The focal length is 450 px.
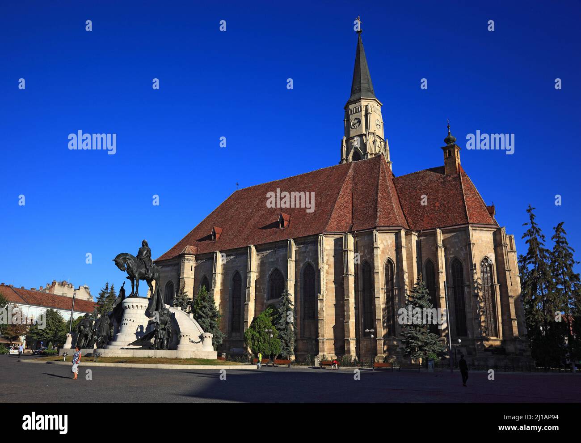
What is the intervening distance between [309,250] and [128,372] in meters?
24.6

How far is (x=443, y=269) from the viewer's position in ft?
124

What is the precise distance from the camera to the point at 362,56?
226 ft

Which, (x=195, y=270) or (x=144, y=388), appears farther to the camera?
(x=195, y=270)

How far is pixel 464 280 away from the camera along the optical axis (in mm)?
37625

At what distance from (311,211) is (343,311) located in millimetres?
11360

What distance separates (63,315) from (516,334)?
72.1 meters

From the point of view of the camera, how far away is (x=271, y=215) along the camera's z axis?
4981 centimetres

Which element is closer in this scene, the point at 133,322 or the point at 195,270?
the point at 133,322

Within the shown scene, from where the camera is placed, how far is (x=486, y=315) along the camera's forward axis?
36562mm

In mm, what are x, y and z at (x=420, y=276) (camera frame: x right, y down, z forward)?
(10159, 4319, 35344)

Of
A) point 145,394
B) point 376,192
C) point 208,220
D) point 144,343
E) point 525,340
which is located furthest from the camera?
point 208,220

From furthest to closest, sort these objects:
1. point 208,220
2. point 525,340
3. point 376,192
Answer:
point 208,220 > point 376,192 > point 525,340

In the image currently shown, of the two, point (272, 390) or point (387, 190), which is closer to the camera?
point (272, 390)

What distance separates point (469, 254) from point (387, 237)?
6881 millimetres

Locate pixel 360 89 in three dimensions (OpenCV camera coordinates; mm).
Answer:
(10159, -19061, 65188)

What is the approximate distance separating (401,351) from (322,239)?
11706 mm

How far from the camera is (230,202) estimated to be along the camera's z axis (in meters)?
57.0

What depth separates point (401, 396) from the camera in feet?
42.1

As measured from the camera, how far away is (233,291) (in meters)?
47.3

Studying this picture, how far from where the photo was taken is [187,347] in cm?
2781

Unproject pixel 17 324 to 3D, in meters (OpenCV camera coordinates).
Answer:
(-38.00, 14.29, 62.91)

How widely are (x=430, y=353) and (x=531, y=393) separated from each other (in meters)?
17.4
